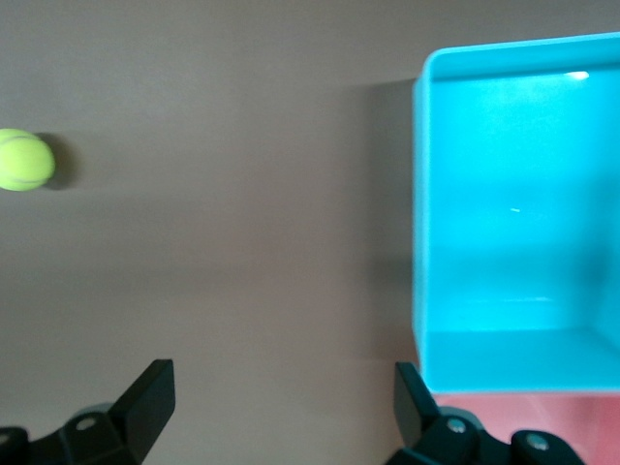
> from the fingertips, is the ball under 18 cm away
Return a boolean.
False
